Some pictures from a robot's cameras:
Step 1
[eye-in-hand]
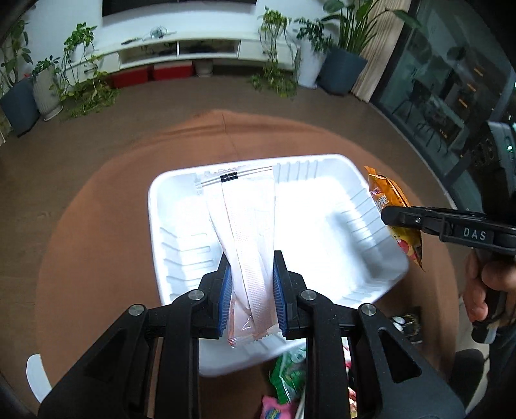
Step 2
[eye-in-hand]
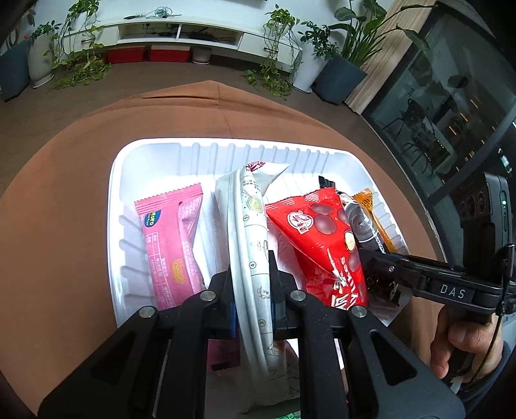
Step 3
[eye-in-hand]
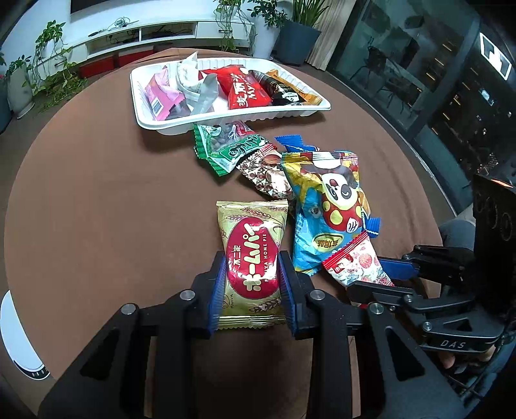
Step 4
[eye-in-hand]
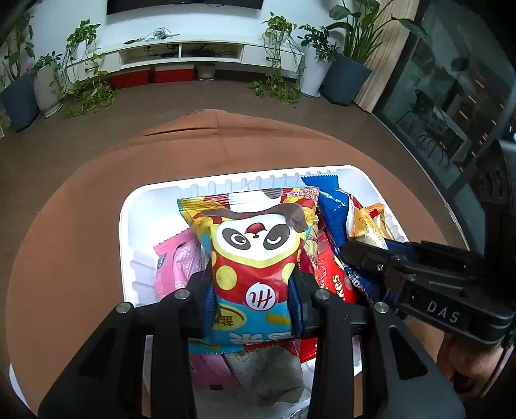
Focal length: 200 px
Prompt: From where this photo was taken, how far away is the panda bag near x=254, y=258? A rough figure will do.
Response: 0.1 metres

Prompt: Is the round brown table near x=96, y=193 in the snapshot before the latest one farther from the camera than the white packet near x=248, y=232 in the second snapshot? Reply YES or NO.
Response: YES

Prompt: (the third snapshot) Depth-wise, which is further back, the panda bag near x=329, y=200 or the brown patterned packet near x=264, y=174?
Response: the brown patterned packet

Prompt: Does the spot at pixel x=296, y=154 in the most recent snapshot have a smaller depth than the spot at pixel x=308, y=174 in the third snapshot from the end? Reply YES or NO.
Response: NO

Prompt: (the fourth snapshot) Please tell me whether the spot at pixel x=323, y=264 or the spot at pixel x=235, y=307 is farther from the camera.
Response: the spot at pixel x=323, y=264

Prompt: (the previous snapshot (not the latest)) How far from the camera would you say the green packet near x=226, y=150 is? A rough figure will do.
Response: 0.2 metres

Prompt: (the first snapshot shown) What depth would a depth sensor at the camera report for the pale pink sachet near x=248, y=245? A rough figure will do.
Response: 0.1 metres

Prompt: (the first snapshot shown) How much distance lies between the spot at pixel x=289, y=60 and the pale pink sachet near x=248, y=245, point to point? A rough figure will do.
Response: 2.0 metres

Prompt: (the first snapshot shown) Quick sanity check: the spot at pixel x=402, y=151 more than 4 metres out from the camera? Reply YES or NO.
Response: NO

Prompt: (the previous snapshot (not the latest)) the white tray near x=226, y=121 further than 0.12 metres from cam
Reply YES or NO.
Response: YES

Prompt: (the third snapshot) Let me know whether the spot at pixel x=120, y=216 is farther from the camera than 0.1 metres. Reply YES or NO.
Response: YES

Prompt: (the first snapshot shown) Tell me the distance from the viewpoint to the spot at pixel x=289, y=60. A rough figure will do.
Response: 1.5 metres

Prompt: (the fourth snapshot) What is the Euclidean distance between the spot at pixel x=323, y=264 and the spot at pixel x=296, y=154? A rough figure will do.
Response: 0.2 metres

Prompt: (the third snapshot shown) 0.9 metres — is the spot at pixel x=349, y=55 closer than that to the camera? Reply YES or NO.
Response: NO

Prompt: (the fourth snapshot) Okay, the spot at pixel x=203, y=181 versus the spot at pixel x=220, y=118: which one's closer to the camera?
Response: the spot at pixel x=203, y=181

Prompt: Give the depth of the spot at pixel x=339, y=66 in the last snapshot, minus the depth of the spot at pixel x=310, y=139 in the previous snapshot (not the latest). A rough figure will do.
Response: 1.2 metres

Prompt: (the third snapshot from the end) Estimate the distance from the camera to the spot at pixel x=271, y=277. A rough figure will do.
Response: 0.1 metres

